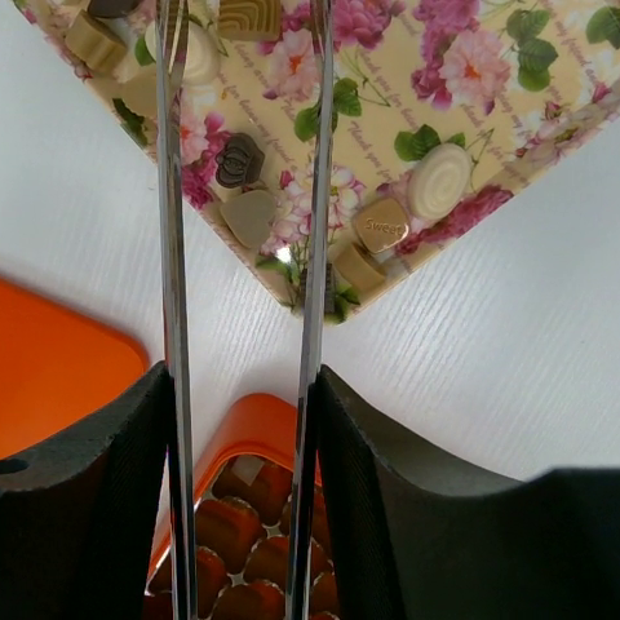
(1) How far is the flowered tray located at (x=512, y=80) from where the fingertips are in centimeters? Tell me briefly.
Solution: The flowered tray located at (x=512, y=80) lies roughly 19.9 centimetres from the fingertips.
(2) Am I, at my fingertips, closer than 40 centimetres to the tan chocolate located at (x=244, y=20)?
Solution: yes
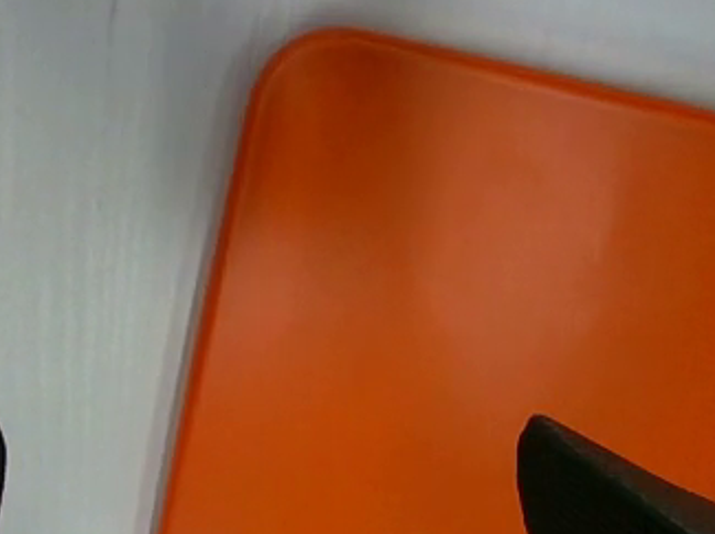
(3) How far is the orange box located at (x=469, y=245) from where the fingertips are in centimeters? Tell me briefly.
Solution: The orange box located at (x=469, y=245) lies roughly 10.4 centimetres from the fingertips.
